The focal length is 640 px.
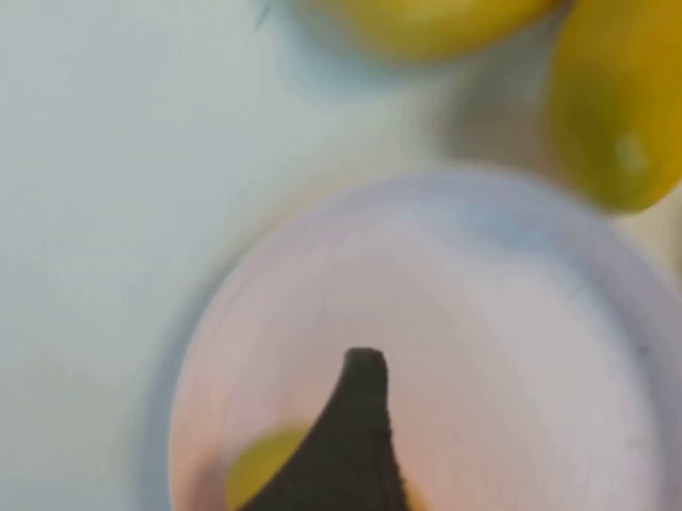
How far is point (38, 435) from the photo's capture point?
26.7 centimetres

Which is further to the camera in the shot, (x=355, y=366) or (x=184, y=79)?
(x=184, y=79)

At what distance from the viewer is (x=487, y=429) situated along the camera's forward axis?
232 mm

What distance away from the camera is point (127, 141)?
258 mm

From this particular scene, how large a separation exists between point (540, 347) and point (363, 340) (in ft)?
0.207

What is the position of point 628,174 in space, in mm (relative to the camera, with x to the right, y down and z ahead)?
(84, -26, 187)

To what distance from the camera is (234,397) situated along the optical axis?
0.812 feet

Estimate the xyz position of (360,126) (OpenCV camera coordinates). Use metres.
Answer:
(0.009, -0.052, 0.241)

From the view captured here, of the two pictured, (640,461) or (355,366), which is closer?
(355,366)

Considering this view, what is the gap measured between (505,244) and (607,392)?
0.062m

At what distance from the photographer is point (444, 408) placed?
0.771ft

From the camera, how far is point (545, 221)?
0.742ft

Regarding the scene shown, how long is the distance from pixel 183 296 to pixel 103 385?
50 mm

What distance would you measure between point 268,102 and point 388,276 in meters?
0.081

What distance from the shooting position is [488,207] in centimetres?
23.0

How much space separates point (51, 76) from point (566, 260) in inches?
8.41

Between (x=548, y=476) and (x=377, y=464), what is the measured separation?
0.177 metres

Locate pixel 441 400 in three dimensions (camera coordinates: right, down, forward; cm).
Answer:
(3.8, 5.0, 23.5)

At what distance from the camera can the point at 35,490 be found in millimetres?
268

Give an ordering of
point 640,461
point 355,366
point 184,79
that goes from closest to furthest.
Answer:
point 355,366 → point 640,461 → point 184,79

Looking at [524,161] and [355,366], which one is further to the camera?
[524,161]

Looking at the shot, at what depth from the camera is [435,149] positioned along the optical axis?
0.774 ft

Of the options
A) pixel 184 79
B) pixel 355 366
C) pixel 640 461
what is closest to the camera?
pixel 355 366
